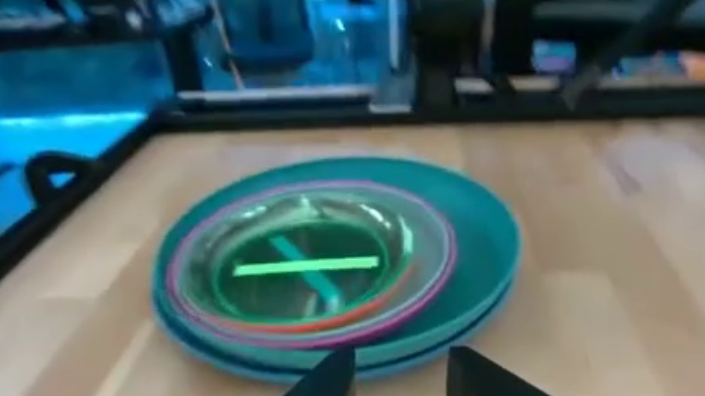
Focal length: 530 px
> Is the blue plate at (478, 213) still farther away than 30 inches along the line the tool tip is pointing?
no
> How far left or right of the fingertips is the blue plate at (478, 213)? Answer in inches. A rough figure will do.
3 inches to the right
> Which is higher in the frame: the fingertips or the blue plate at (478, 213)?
the blue plate at (478, 213)
